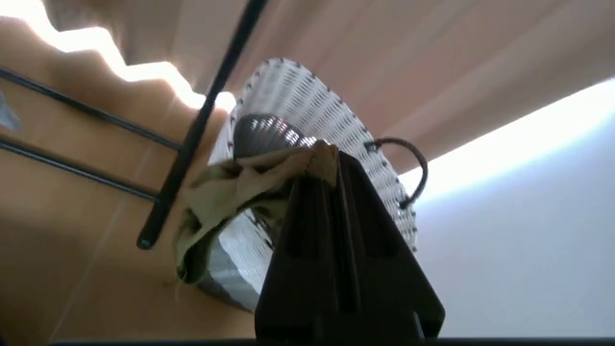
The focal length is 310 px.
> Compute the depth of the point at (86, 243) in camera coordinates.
Its depth is about 672mm.
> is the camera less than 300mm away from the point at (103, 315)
no
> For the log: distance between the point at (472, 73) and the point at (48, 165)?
1035mm
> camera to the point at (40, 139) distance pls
686mm from the camera.
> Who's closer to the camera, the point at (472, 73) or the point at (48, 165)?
The point at (48, 165), by the look of it.
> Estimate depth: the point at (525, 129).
It's 804mm away.
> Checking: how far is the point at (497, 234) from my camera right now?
Its depth is about 812mm.
